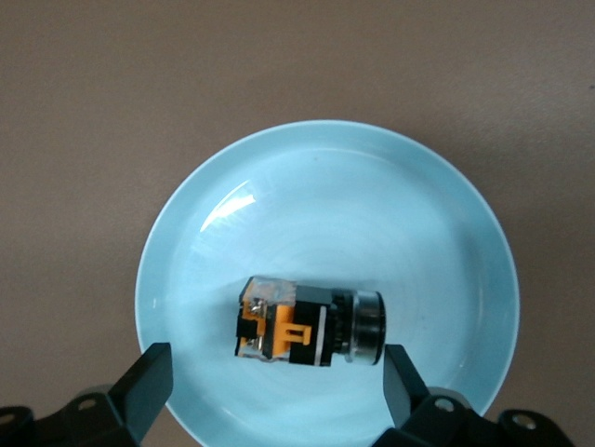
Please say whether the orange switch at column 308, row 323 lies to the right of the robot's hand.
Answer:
Yes.
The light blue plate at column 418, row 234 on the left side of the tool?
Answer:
No.
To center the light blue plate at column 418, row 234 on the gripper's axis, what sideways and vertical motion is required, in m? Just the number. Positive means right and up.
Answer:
[0.07, 0.06]
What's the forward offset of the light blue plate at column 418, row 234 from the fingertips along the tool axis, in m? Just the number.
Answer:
0.02
